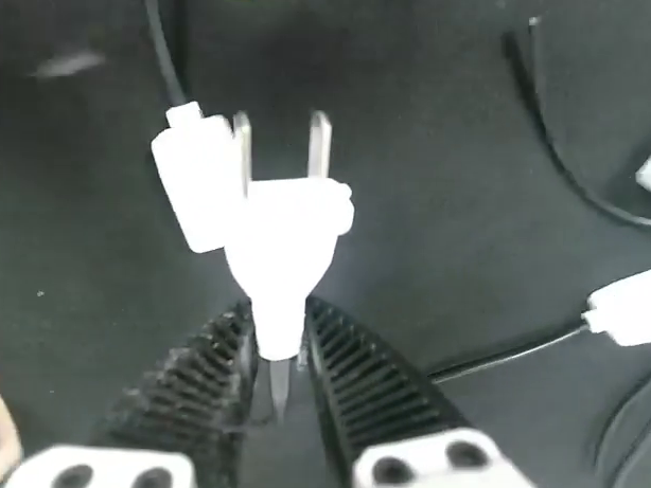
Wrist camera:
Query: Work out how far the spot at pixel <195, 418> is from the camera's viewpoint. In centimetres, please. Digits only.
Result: 9
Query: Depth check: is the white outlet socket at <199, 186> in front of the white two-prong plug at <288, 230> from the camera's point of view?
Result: No
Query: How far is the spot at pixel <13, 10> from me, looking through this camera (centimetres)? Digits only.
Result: 17
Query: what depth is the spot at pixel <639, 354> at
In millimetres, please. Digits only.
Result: 277
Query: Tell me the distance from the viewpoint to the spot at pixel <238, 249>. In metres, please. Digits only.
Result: 0.11
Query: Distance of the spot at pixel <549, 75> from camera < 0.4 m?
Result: Yes
